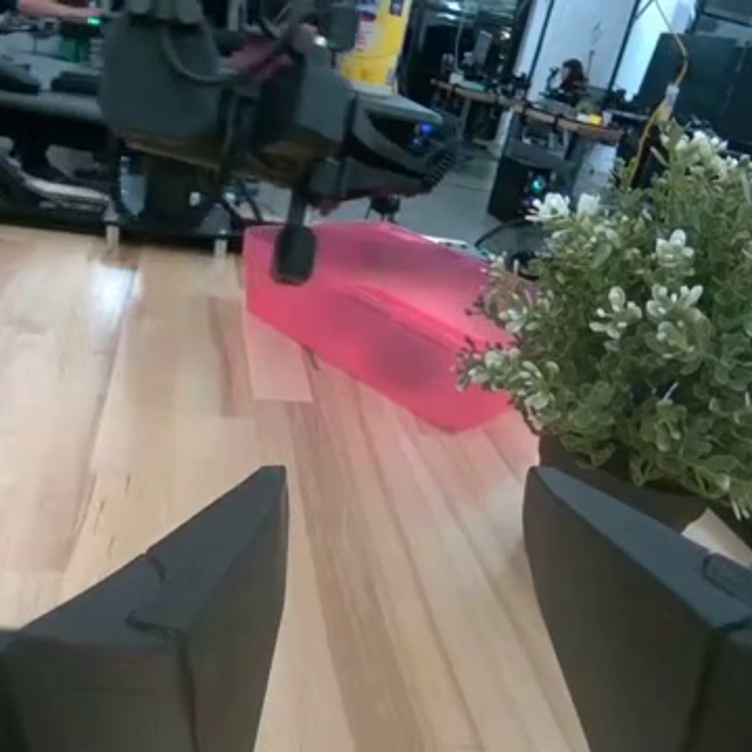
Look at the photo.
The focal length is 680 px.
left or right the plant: right
